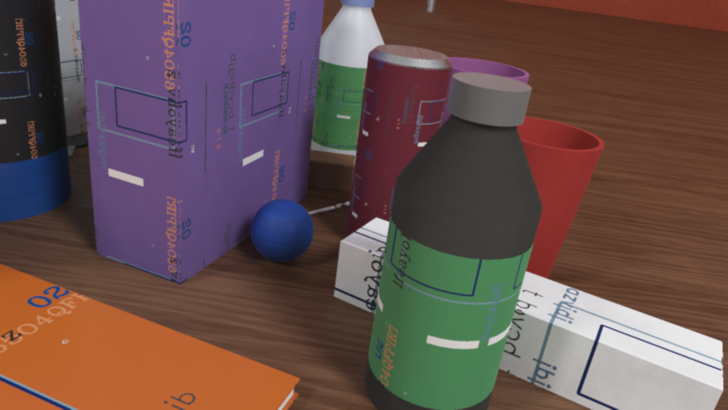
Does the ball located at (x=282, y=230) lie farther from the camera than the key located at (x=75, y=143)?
no
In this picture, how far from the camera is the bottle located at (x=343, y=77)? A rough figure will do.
51 centimeters
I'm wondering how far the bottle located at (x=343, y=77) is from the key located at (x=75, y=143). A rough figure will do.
24 centimeters
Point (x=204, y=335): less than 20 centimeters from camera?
no
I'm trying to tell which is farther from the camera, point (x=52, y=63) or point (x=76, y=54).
point (x=76, y=54)
